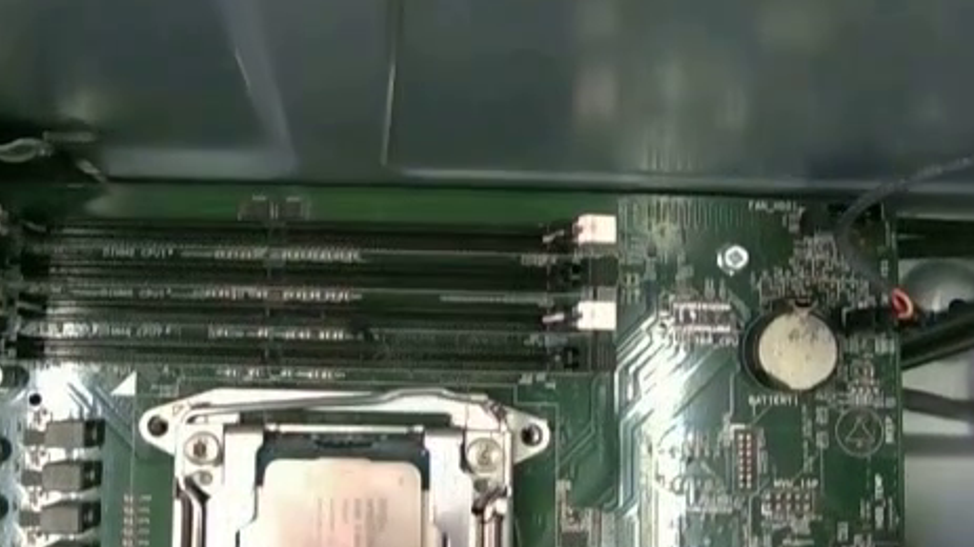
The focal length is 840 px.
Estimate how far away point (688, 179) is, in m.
0.210
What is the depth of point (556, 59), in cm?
14.0
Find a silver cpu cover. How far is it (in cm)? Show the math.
Position in the image: (339, 514)
Opposite edges: (173, 541), (509, 546)
Apparent size = √((509 - 173)² + (546 - 541)²) = 336 px
Real size ≈ 8.2 cm
Distance = focal length × real size / apparent size = 840 × 8.2 / 336 = 20.5 cm
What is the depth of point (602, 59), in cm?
13.9
